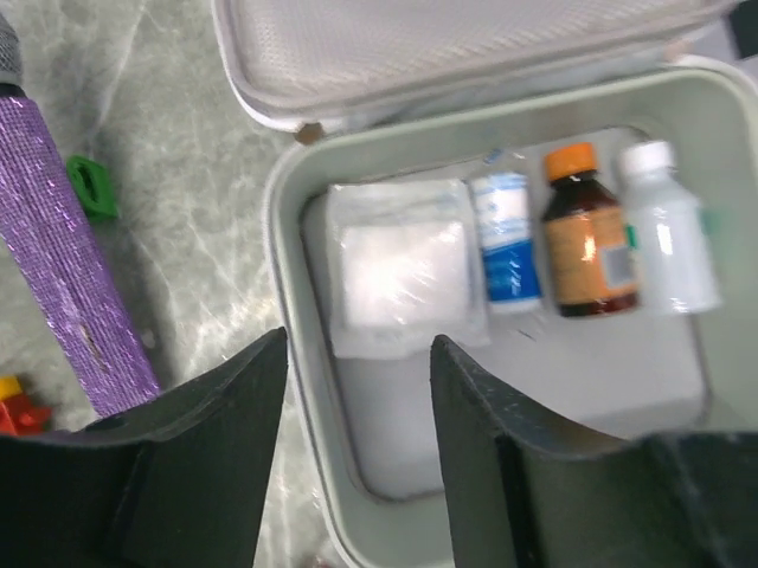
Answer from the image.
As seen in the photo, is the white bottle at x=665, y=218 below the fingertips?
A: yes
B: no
B
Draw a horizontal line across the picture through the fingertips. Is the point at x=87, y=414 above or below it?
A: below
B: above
A
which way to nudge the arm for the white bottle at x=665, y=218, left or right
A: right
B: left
A
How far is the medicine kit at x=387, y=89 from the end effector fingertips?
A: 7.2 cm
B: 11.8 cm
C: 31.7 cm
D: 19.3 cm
B
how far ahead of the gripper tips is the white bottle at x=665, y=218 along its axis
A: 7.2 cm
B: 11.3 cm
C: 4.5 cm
B
